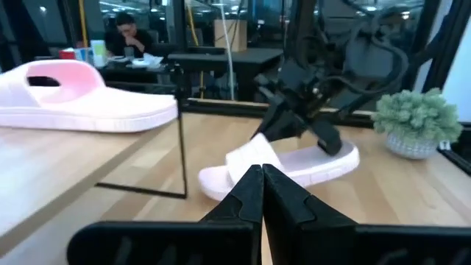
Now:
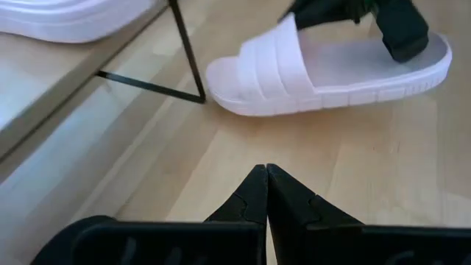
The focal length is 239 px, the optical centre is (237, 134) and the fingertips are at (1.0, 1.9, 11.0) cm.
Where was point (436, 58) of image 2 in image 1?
[349, 151]
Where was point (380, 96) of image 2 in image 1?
[329, 175]
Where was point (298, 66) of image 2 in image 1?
[274, 160]
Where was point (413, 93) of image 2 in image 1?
[346, 172]
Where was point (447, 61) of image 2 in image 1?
[356, 151]
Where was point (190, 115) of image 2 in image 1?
[175, 208]
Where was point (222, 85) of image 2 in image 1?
[211, 181]
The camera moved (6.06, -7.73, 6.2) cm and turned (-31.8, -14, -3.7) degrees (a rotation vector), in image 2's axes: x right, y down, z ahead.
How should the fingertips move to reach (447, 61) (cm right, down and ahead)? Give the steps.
Same point in image 1: (356, 151)
Lens distortion: small
With the camera's turn undone = (356, 151) rotated by (31.8, 14, 3.7) degrees = (468, 10)
Parallax in y = 10 - 61 = -51 px
Pixels from centre = 10 - 134 = -124 px
Depth = (focal length * move down - pixels from centre * move ahead) / parallax = (239 * (-7.73) - (-124) * 6.2) / (-51) = (-1847.47 - (-768.8)) / (-51) = -1078.67 / (-51) = 21.2 cm
Right of the camera ~ 18.8 cm
Down from the camera ~ -6.6 cm
From the fingertips = (right, down, depth) - fingertips = (18.8, -6.6, 21.2) - (1.0, 1.9, 11.0) = (17.8, -8.5, 10.2) cm
Between the fingers? no
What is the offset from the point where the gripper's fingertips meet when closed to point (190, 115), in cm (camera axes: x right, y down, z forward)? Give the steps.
Same point in image 1: (175, 208)
Lens distortion: small
With the camera's turn undone = (175, 208) rotated by (31.8, 14, 3.7) degrees = (236, 69)
Parallax in x = 236 - 190 = 46 px
Pixels from centre = 236 - 237 = -1 px
Depth = (focal length * move right - pixels from centre * move ahead) / parallax = (239 * 6.06 - (-1) * 6.2) / 46 = (1448.34 - (-6.2)) / 46 = 1454.54 / 46 = 31.6 cm
Right of the camera = (x - centre x) * depth / focal length = (190 - 237) * 31.6 / 239 = -6.2 cm
Down from the camera = (y - centre y) * depth / focal length = (115 - 134) * 31.6 / 239 = -2.5 cm
From the fingertips = (right, down, depth) - fingertips = (-6.2, -2.5, 31.6) - (1.0, 1.9, 11.0) = (-7.2, -4.4, 20.6) cm
Between the fingers? no
